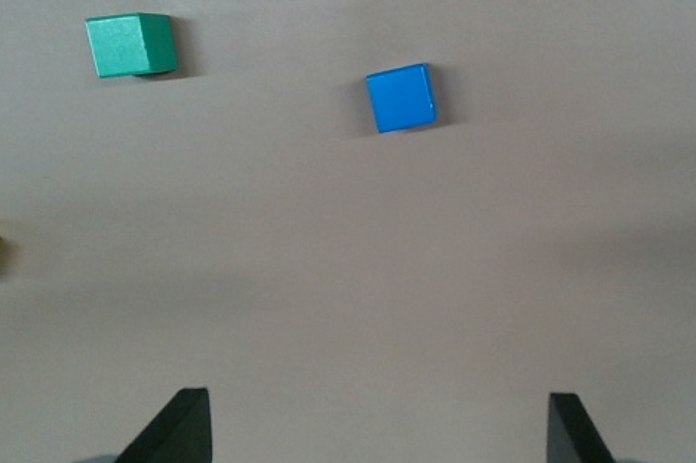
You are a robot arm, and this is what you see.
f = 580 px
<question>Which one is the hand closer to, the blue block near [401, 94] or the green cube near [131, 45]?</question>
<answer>blue block</answer>
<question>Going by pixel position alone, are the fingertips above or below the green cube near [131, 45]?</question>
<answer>below</answer>
